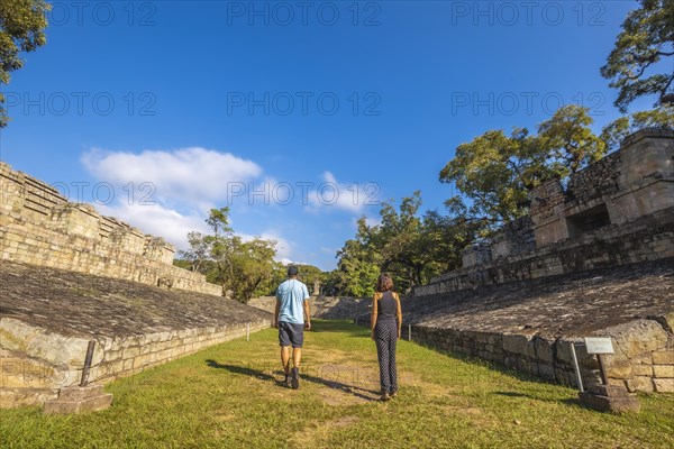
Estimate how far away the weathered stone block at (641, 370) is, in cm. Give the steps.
Edges: (632, 370), (652, 370)
True span: about 26.9 cm
Apparent span = 652 - 632 = 20 px
Focal length: about 300 px
Depth = focal length * true span / apparent span = 300 * 26.9 / 20 = 403.5 cm
